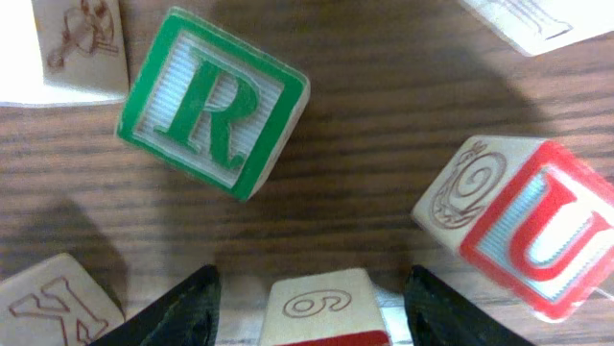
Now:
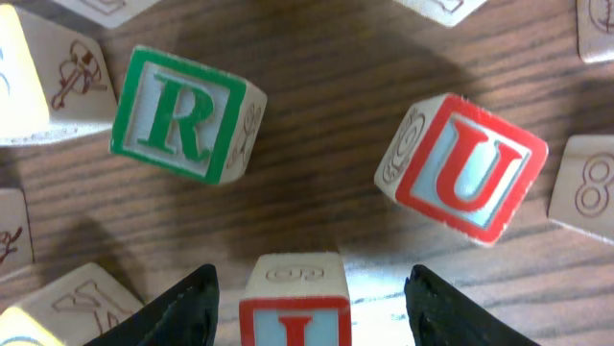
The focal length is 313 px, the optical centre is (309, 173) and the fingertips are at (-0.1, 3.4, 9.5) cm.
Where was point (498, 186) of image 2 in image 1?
[577, 258]
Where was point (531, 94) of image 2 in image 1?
[603, 147]
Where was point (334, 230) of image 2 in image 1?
[357, 259]
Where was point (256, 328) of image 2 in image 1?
out of view
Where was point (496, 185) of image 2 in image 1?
[575, 256]
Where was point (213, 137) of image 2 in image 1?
[251, 142]
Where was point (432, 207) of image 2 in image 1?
[496, 267]
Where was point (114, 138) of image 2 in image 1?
[124, 121]
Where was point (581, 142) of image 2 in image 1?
out of view
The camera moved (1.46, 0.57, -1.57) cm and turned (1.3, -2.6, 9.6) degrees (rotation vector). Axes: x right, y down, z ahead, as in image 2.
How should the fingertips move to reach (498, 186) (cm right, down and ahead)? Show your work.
In image 1: (577, 258)
Lens distortion: small
Corrected for the turn = (577, 258) rotated by (-1.3, 2.6, -9.6) degrees = (616, 220)
Parallax in x = 616 - 498 = 118 px
Pixels from centre = 616 - 309 = 307 px
Depth = (focal length * move right - pixels from centre * move ahead) / parallax = (313 * 1.46 - 307 * (-1.57)) / 118 = (456.98 - (-481.99)) / 118 = 938.97 / 118 = 8.0 cm
Right of the camera = (x - centre x) * depth / focal length = (498 - 309) * 8.0 / 313 = 4.8 cm
Down from the camera = (y - centre y) * depth / focal length = (186 - 173) * 8.0 / 313 = 0.3 cm
Offset = (right, down, depth) - fingertips = (4.8, 0.3, 8.0) - (-0.1, 3.4, 9.5) = (4.9, -3.1, -1.5) cm
If I closed now, would that point be between the fingertips? no
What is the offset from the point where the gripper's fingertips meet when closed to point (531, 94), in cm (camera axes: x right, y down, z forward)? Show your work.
In image 1: (603, 147)
Lens distortion: small
Corrected for the turn = (603, 147) rotated by (-1.3, 2.6, -9.6) degrees = (621, 101)
Parallax in x = 621 - 531 = 90 px
Pixels from centre = 621 - 309 = 312 px
Depth = (focal length * move right - pixels from centre * move ahead) / parallax = (313 * 1.46 - 312 * (-1.57)) / 90 = (456.98 - (-489.84)) / 90 = 946.82 / 90 = 10.5 cm
Right of the camera = (x - centre x) * depth / focal length = (531 - 309) * 10.5 / 313 = 7.4 cm
Down from the camera = (y - centre y) * depth / focal length = (94 - 173) * 10.5 / 313 = -2.7 cm
Offset = (right, down, depth) - fingertips = (7.4, -2.7, 10.5) - (-0.1, 3.4, 9.5) = (7.5, -6.1, 1.0) cm
If I closed now, would that point be between the fingertips? no
